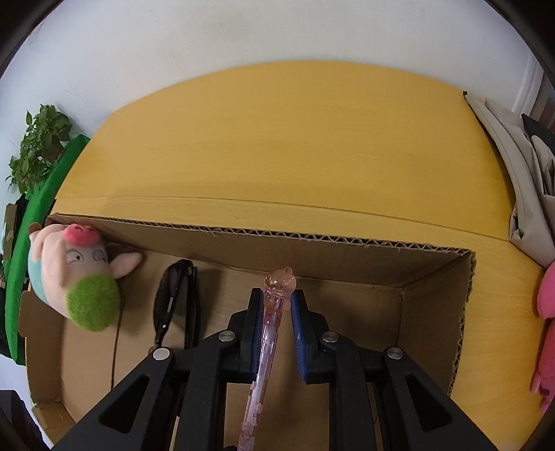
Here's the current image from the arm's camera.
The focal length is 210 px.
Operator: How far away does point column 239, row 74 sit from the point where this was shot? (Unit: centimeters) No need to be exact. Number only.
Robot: 35
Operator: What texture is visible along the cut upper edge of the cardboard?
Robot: Corrugated ridges
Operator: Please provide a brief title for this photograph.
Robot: Gripper Above an Open Cardboard Box
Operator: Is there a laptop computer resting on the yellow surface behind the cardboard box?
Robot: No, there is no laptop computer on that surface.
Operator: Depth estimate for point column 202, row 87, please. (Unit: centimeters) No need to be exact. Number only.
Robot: 37
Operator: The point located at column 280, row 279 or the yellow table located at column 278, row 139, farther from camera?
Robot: yellow table
